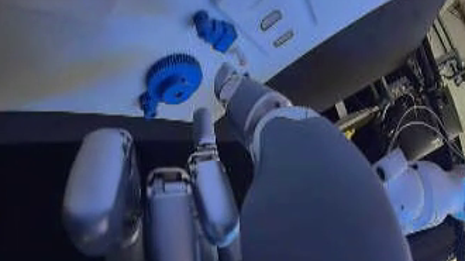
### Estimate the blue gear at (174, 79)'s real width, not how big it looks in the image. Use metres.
Side to side, the width of the blue gear at (174, 79) is about 0.045 m.

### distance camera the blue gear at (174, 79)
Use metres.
The range from the camera to the blue gear at (174, 79) is 0.175 m.

